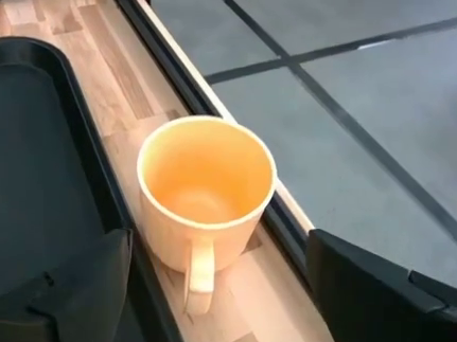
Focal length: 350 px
* **the mug at (204, 201) from gripper fingertips:** 0.19 meters.
